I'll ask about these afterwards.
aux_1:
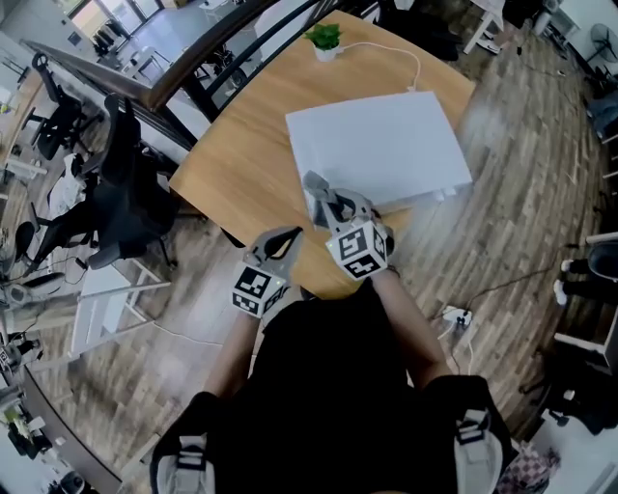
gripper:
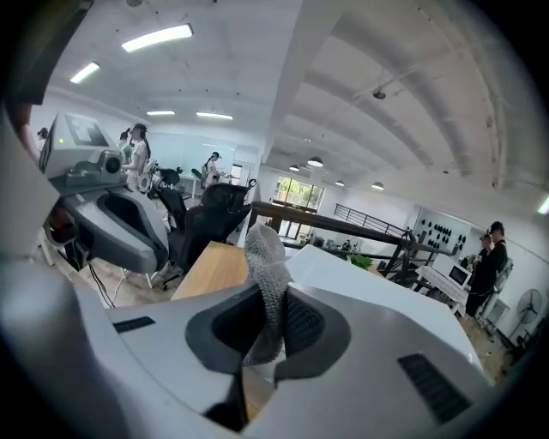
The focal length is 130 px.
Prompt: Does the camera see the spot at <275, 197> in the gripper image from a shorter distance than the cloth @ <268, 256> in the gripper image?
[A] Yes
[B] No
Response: B

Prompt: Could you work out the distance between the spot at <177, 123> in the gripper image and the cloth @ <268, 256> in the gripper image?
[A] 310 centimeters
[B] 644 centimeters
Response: B

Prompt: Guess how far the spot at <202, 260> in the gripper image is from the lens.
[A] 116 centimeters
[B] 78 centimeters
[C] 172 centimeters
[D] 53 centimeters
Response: D

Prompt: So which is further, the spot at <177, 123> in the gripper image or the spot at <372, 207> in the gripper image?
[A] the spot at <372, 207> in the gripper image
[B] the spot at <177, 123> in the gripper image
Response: A

